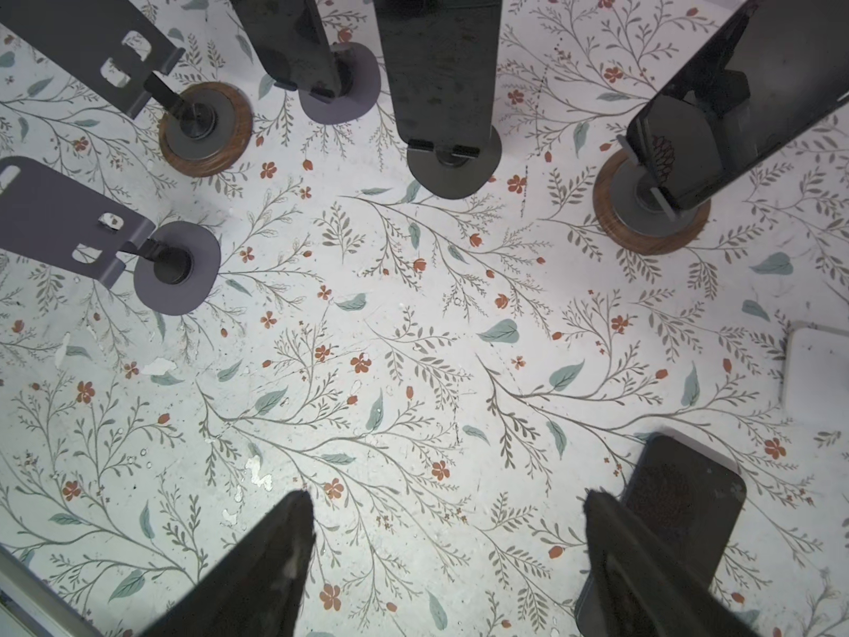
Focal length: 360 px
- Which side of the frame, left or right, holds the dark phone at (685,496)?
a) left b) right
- b
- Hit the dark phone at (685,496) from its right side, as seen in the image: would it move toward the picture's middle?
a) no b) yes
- b
